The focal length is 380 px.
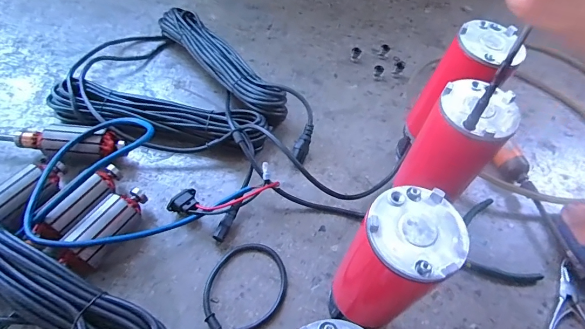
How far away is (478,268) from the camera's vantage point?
0.520 metres

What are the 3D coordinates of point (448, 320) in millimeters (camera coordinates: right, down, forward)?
(199, 199, 483)

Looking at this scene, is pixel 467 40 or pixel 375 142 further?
pixel 375 142

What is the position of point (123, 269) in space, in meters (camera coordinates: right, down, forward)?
(-0.217, 0.135, 0.485)

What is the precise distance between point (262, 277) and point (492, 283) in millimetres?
310

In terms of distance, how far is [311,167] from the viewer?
601mm

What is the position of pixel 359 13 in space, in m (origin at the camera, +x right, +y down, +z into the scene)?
(0.151, -0.341, 0.853)

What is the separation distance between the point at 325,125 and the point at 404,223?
387 mm

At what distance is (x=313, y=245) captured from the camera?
524 millimetres

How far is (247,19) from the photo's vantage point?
0.801 meters

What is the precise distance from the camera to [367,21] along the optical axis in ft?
2.746

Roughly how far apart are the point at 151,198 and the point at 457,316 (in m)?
0.446

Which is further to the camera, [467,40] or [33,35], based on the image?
[33,35]

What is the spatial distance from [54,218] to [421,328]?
0.478m

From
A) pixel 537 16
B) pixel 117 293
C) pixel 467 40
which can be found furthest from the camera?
pixel 117 293

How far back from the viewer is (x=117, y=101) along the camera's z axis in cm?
59.2

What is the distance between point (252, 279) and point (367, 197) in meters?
0.204

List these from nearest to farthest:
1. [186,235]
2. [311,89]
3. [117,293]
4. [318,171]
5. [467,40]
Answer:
[467,40] < [117,293] < [186,235] < [318,171] < [311,89]

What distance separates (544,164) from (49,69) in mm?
890

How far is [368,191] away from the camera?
564 mm

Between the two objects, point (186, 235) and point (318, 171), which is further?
point (318, 171)

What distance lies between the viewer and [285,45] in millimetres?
766

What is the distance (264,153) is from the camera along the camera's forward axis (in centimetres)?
59.7
